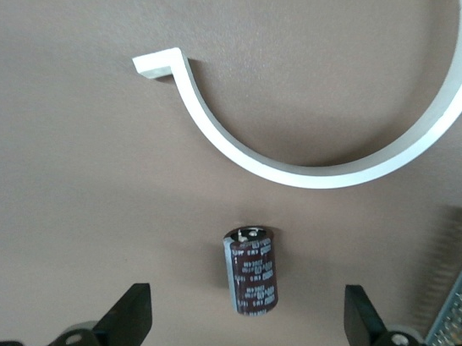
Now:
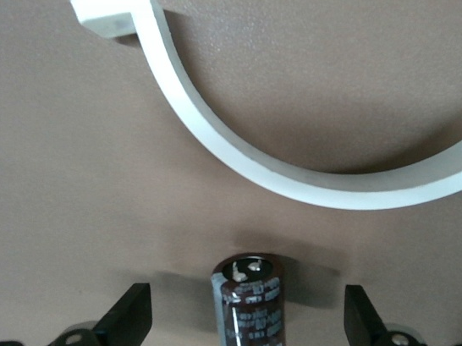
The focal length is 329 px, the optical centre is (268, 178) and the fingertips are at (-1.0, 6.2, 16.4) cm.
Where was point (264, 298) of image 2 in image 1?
[260, 251]
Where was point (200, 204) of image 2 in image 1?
[213, 191]
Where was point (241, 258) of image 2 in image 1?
[243, 229]
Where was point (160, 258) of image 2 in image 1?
[185, 231]
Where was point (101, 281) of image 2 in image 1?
[141, 251]
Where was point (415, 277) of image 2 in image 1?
[369, 240]
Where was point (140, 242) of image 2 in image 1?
[170, 221]
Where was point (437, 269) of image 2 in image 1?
[384, 233]
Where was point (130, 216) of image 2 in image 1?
[163, 202]
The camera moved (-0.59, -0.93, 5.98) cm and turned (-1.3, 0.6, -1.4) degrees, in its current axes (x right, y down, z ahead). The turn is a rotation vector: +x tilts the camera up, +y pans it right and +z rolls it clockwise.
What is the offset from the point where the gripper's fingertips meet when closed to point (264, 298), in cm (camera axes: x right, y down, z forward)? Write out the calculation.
Match in image 1: (260, 251)
Lens distortion: small
Corrected for the turn = (260, 251) rotated by (1.3, -0.6, 1.4) degrees = (255, 243)
Shift in y = 243 - 298 = -55 px
Pixels from centre = 243 - 178 = 65 px
Depth = (focal length * move down - pixels from centre * move ahead) / shift = (329 * (-0.93) - 65 * 5.98) / (-55) = (-305.97 - 388.7) / (-55) = -694.67 / (-55) = 12.6 cm
Right of the camera = (x - centre x) * depth / focal length = (264 - 268) * 12.6 / 329 = -0.2 cm
Down from the camera = (y - centre y) * depth / focal length = (298 - 178) * 12.6 / 329 = 4.6 cm
From the fingertips = (right, down, depth) - fingertips = (-0.2, 4.6, 12.6) - (-1.0, 6.2, 16.4) = (0.8, -1.6, -3.8) cm
Is that point where the fingertips would close? no
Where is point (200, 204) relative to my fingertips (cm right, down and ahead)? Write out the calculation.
Match in image 1: (213, 191)
Lens distortion: small
Corrected for the turn = (213, 191) rotated by (1.3, -0.6, 1.4) degrees = (209, 182)
Shift in y = 182 - 204 = -22 px
Pixels from centre = 182 - 178 = 4 px
Depth = (focal length * move down - pixels from centre * move ahead) / shift = (329 * (-0.93) - 4 * 5.98) / (-22) = (-305.97 - 23.92) / (-22) = -329.89 / (-22) = 15.0 cm
Right of the camera = (x - centre x) * depth / focal length = (200 - 268) * 15.0 / 329 = -3.1 cm
Down from the camera = (y - centre y) * depth / focal length = (204 - 178) * 15.0 / 329 = 1.2 cm
From the fingertips = (right, down, depth) - fingertips = (-3.1, 1.2, 15.0) - (-1.0, 6.2, 16.4) = (-2.1, -5.0, -1.4) cm
Is that point where the fingertips would close? no
